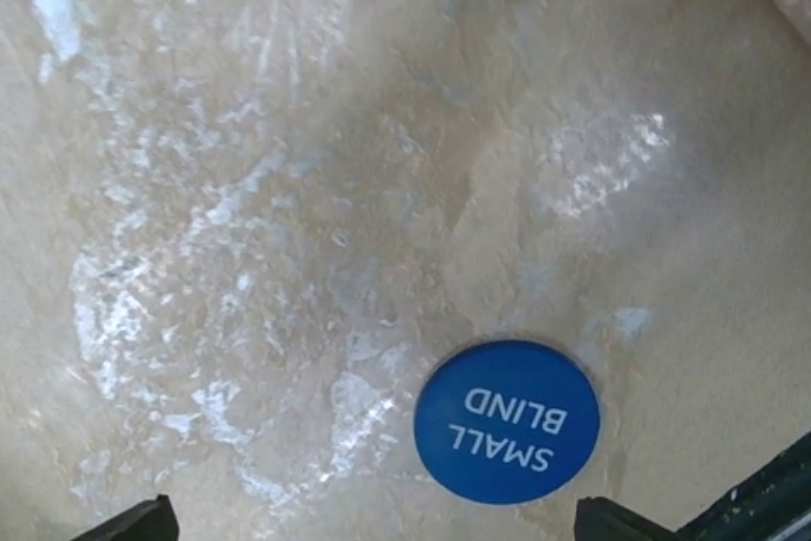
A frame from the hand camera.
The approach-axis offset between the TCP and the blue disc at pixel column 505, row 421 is 4.3 centimeters.
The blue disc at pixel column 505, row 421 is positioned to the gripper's right.
